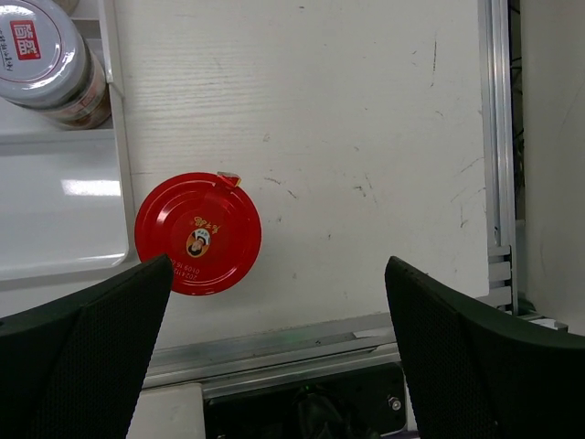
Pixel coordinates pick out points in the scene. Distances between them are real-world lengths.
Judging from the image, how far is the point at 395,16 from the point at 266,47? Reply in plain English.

Between the point at 395,16 and the point at 266,47, the distance is 13.4 cm.

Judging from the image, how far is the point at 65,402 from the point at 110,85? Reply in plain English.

Between the point at 65,402 and the point at 110,85, the distance is 24.6 cm.

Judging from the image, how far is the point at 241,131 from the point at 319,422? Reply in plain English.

Between the point at 241,131 and the point at 319,422, the distance is 25.5 cm.

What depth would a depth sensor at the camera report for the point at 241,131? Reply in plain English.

The z-distance from the camera to the point at 241,131 is 32.1 cm.

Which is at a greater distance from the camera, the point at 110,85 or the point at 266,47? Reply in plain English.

Between the point at 110,85 and the point at 266,47, the object deeper in the scene is the point at 266,47.

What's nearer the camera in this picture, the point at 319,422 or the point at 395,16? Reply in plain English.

The point at 319,422 and the point at 395,16 differ in depth, and the closer of them is the point at 319,422.

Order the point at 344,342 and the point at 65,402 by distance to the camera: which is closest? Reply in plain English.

The nearer to the camera, of the point at 344,342 and the point at 65,402, is the point at 65,402.

